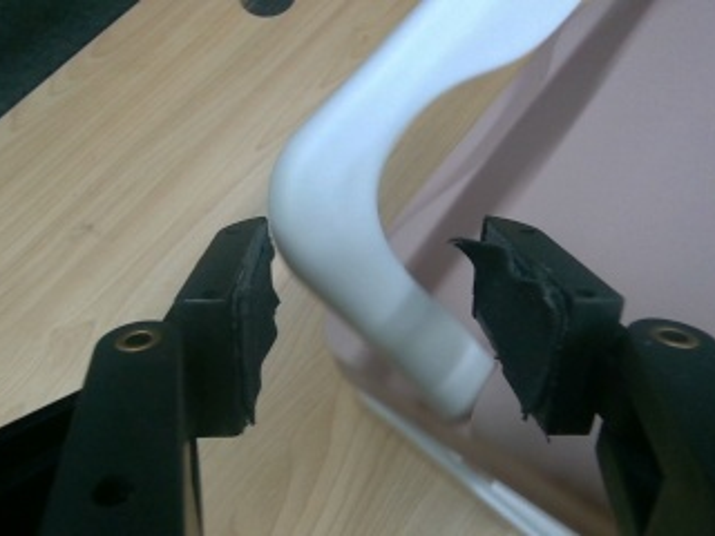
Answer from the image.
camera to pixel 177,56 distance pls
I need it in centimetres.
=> 40.0cm
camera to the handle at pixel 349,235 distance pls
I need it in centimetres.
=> 12.4cm
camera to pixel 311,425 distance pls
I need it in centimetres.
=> 30.9cm
